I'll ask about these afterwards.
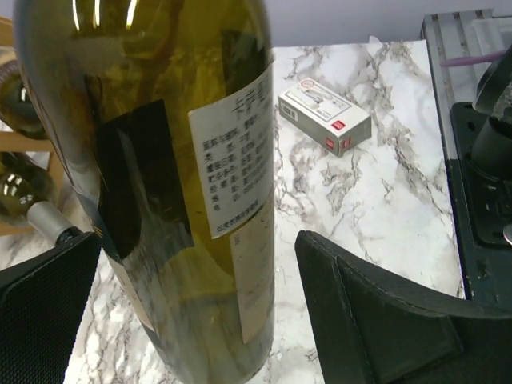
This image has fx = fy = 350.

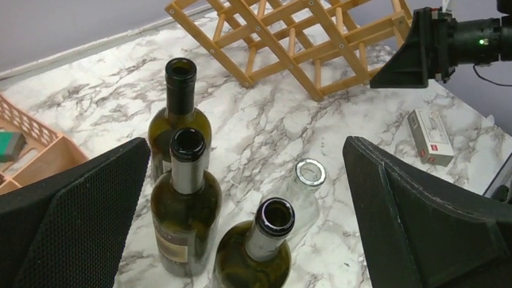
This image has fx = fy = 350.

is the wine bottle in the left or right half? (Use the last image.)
left

